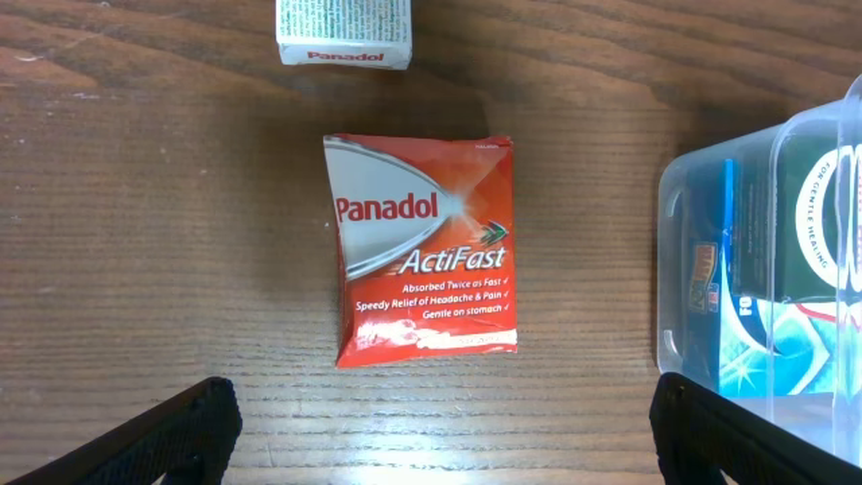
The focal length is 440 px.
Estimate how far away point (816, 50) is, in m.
0.220
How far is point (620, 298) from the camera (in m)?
0.205
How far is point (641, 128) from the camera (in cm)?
20.5
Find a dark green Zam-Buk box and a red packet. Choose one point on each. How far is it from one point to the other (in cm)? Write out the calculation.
Dark green Zam-Buk box: pixel (806, 224), depth ≈ 15.6 cm
Red packet: pixel (420, 189), depth ≈ 15.5 cm
Offset across the image ≈ 13.9 cm
Depth offset = 15.6 - 15.5 = 0.1 cm
Total distance = √(offset across the image² + depth offset²) = √(13.9² + 0.1²) = 13.9 cm
